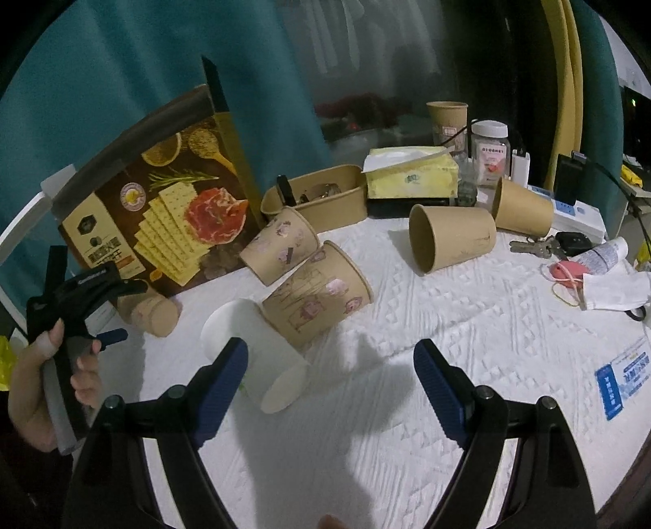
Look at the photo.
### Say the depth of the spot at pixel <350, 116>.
The camera is 75.7 centimeters from the spot at pixel <350, 116>.

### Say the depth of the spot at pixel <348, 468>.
The camera is 14.2 centimeters from the spot at pixel <348, 468>.

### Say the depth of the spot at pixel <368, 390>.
The camera is 18.7 centimeters from the spot at pixel <368, 390>.

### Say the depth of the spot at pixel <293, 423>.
The camera is 17.9 centimeters from the spot at pixel <293, 423>.

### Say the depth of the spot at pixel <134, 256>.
The camera is 29.2 centimeters from the spot at pixel <134, 256>.

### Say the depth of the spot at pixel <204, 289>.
The camera is 34.4 centimeters from the spot at pixel <204, 289>.

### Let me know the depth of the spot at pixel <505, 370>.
About 15.9 centimeters from the camera.

